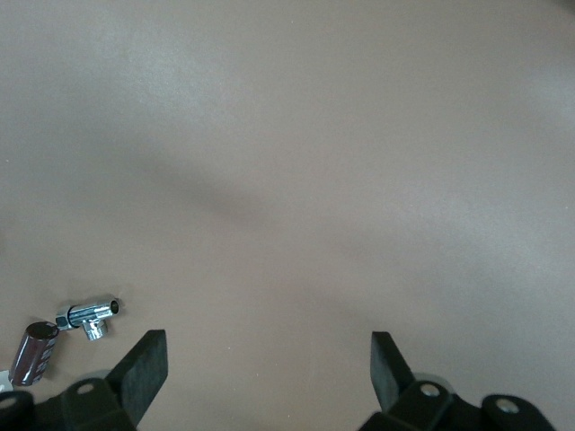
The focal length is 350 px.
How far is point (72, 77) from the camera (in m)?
0.334
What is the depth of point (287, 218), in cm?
34.5
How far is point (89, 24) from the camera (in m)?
0.326
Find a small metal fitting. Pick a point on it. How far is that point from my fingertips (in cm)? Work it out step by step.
Where the fingertips would meet: pixel (268, 350), depth ≈ 16.4 cm
Small metal fitting: pixel (91, 316), depth ≈ 35.4 cm
Ahead = object depth − fingertip depth = 35.4 − 16.4 = 19.0 cm
Right of the fingertips ≈ -19.4 cm
Down from the fingertips ≈ 3.7 cm
Total distance = √(ahead² + right² + down²) = √(19.0² + (-19.4)² + 3.7²) = 27.4 cm
